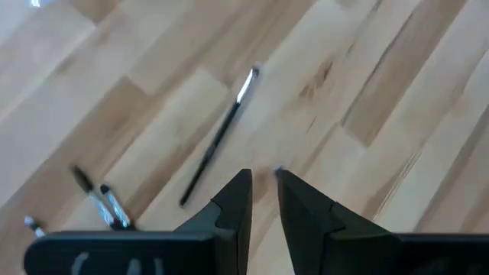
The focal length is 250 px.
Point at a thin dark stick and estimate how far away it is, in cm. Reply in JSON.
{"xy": [254, 73], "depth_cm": 23.0}
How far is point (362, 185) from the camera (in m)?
0.24
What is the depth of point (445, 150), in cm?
25.9
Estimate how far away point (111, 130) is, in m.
0.21
